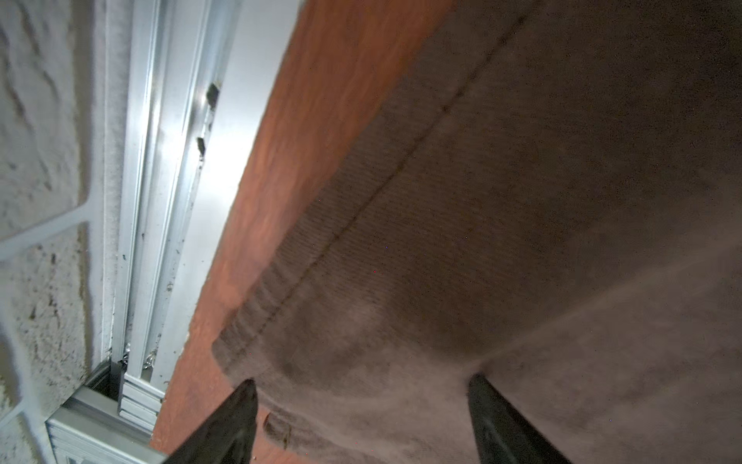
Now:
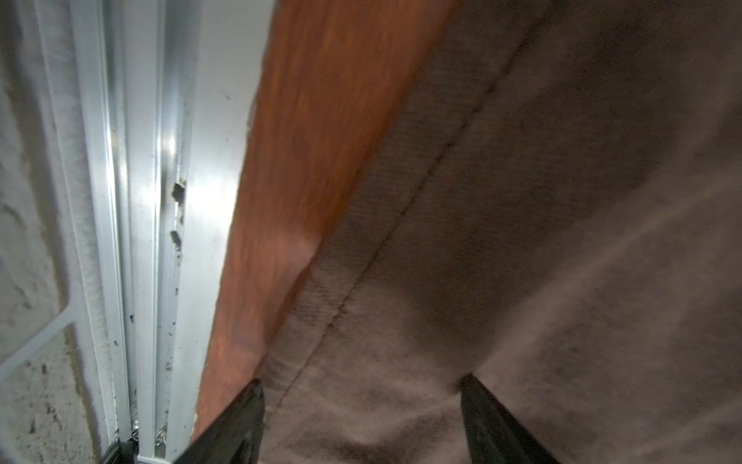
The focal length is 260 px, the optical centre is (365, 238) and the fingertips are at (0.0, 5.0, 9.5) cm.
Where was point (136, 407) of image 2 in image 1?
[132, 327]
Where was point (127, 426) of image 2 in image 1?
[120, 347]
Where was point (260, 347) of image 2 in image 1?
[262, 267]
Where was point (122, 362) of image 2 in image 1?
[127, 279]
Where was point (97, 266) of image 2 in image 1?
[120, 171]
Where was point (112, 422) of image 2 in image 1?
[107, 338]
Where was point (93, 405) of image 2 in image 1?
[93, 314]
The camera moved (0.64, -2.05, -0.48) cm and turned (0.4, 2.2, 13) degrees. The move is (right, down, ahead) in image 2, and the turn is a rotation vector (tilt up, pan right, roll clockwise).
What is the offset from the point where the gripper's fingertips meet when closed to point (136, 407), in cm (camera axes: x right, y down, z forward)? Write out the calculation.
Same point in image 1: (132, 327)
Lens distortion: small, but non-square pixels can throw off triangulation
Estimated depth: about 17.8 cm
Right of the camera: about -15.7 cm
Down from the camera: about 10.9 cm
From the fingertips = (right, down, depth) - fingertips = (-15.7, 10.9, 17.8) - (0.0, 5.0, 9.5) = (-15.7, 5.9, 8.3) cm
Would closing now pinch that exact spot? no
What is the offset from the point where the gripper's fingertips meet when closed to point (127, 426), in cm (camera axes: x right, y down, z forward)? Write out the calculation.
Same point in image 1: (120, 347)
Lens distortion: small, but non-square pixels can throw off triangulation
Estimated depth: about 19.5 cm
Right of the camera: about -18.0 cm
Down from the camera: about 13.3 cm
From the fingertips = (right, down, depth) - fingertips = (-18.0, 13.3, 19.5) - (0.0, 5.0, 9.5) = (-18.0, 8.3, 10.0) cm
Would closing now pinch that exact spot? no
